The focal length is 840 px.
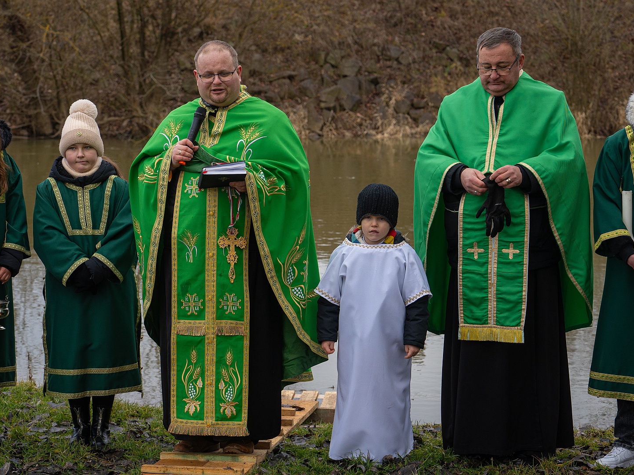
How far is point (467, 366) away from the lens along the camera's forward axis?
408 cm

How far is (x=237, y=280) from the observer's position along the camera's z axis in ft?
13.5

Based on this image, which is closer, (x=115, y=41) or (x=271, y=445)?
(x=271, y=445)

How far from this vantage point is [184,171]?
162 inches

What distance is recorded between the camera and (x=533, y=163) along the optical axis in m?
3.93

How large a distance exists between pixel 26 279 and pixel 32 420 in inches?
139

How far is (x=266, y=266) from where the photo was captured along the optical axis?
13.4 feet

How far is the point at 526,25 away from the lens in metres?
24.0

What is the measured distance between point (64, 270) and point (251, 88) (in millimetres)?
17963

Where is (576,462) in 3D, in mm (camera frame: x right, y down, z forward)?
(1262, 1099, 4130)

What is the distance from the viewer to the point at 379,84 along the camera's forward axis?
22.5 meters

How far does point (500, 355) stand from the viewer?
4051mm

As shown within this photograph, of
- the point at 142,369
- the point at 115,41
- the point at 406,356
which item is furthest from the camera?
the point at 115,41

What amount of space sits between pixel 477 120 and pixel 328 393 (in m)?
2.13

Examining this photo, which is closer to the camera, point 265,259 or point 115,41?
point 265,259

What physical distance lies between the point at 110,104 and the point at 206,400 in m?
17.1

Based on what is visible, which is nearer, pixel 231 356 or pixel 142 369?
pixel 231 356

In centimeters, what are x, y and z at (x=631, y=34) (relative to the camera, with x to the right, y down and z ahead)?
(880, -569, 2373)

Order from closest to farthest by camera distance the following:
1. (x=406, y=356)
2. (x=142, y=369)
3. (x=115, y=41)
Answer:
1. (x=406, y=356)
2. (x=142, y=369)
3. (x=115, y=41)

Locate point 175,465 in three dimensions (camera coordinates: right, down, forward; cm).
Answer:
(-68, 109, 401)

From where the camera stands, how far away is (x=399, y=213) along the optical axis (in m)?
11.5

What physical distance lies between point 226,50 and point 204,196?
28.3 inches

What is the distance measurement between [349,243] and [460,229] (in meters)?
0.54
